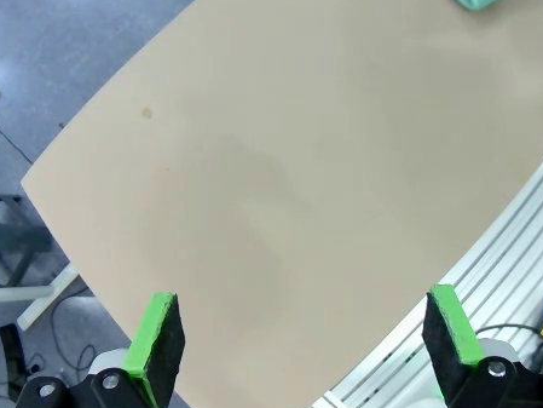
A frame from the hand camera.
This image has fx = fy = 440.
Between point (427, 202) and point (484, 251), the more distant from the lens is point (484, 251).
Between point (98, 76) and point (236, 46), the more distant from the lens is point (98, 76).
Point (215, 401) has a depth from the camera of 23.9 inches.
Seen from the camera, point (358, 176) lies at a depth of 24.4 inches.
